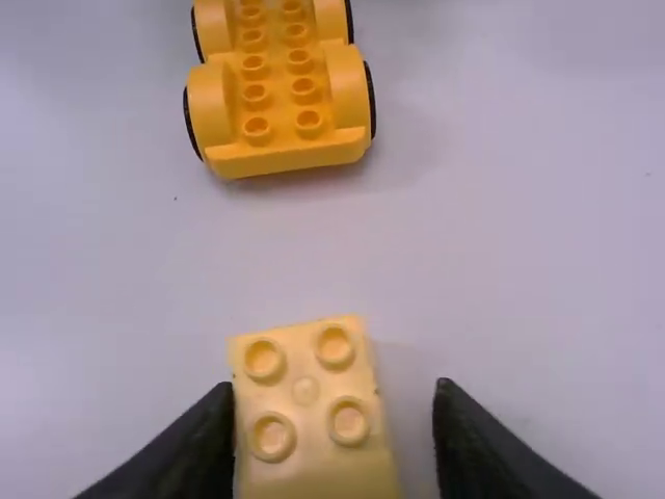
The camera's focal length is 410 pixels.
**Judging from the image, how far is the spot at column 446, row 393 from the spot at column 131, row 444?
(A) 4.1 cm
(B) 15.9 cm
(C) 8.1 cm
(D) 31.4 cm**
C

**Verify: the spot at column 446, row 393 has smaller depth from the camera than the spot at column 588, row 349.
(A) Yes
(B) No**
A

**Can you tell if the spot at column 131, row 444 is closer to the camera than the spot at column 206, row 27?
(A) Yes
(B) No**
A

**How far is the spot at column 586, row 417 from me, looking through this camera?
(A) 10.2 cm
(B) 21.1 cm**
A

